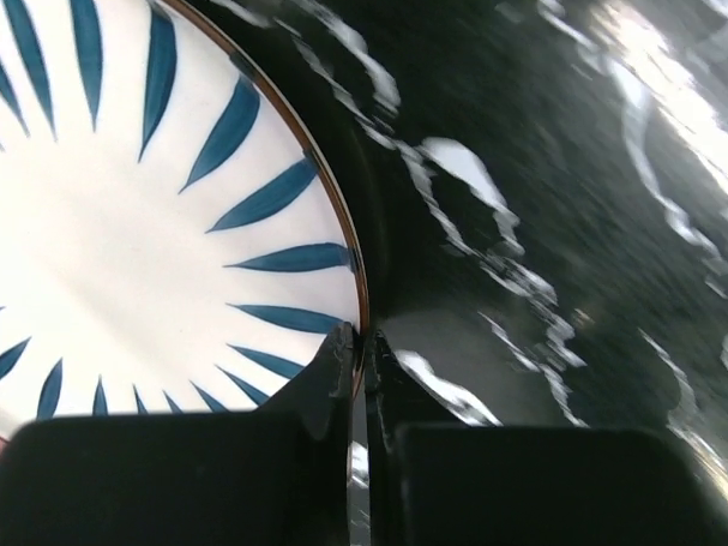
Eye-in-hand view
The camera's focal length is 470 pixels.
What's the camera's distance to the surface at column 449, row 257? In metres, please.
0.144 m.
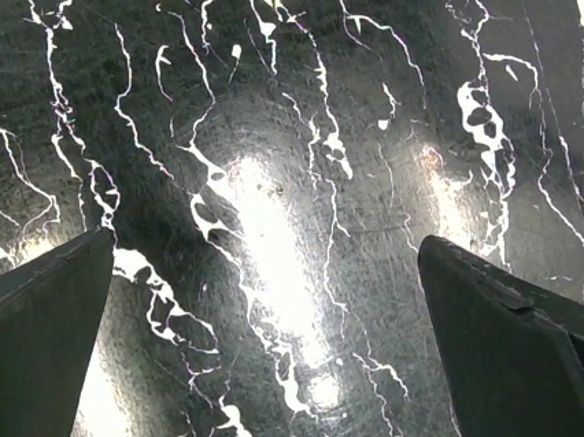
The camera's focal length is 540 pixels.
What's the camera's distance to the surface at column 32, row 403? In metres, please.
0.102 m.
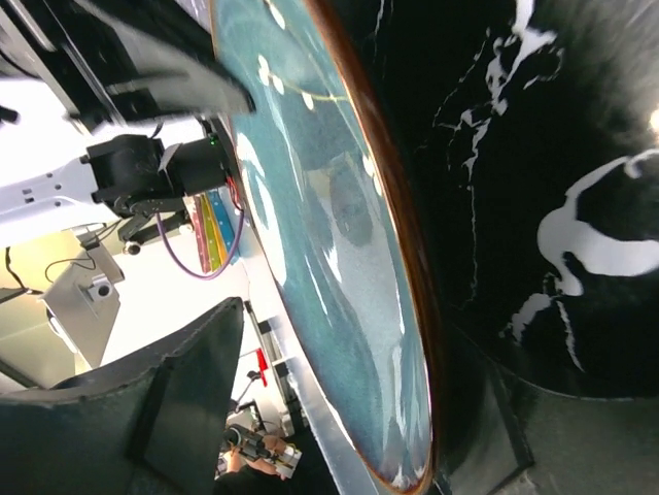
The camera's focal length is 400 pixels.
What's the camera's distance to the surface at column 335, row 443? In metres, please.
0.520 m.
